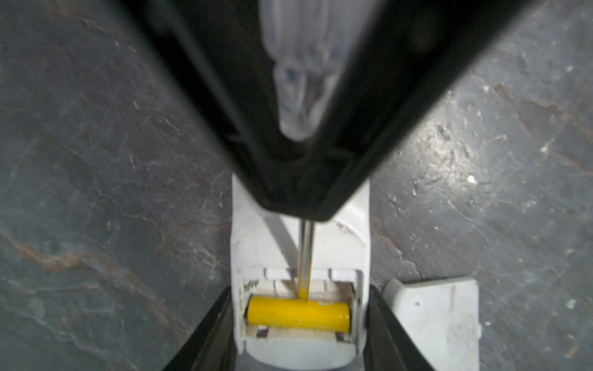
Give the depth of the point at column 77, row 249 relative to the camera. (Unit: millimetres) 101 millimetres
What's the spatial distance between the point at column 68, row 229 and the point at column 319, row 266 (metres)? 0.123 metres
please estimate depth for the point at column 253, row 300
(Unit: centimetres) 8.7 centimetres
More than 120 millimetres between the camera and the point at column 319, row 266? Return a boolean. false
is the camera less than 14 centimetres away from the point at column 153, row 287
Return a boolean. true
